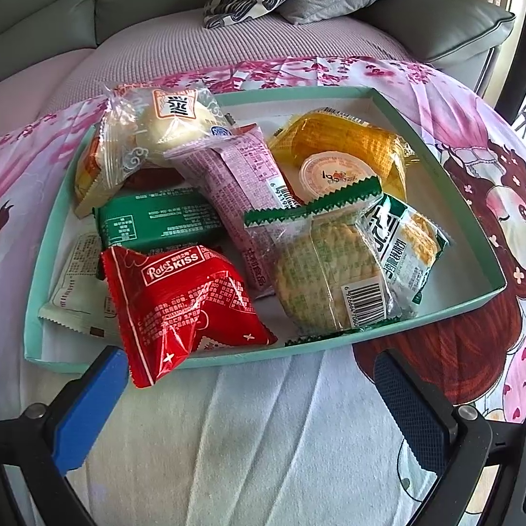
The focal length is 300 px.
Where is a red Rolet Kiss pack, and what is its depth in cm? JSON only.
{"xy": [181, 302], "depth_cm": 12.0}
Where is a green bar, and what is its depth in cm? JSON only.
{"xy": [157, 219], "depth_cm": 16.2}
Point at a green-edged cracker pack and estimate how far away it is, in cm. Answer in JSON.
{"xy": [345, 264], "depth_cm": 12.5}
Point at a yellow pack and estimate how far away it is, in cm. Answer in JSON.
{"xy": [345, 144], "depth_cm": 18.2}
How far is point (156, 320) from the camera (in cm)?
11.6
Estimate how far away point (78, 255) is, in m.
0.174
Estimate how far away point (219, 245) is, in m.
0.173
